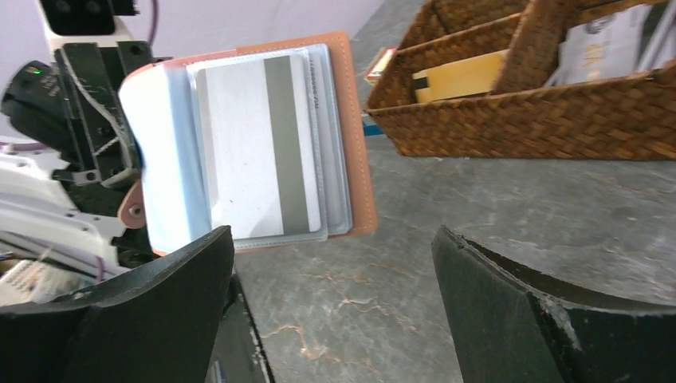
depth of point (68,155) = 318 mm
nearer to lens (point (345,155) / point (288,350)) = Point (345,155)
greater camera distance (point (615,246), point (335,339)) = Point (335,339)
measured depth of point (25,140) = 366 mm
point (571,150) distance from viewpoint = 264 mm
distance between point (25,140) and point (615,246) = 543 mm
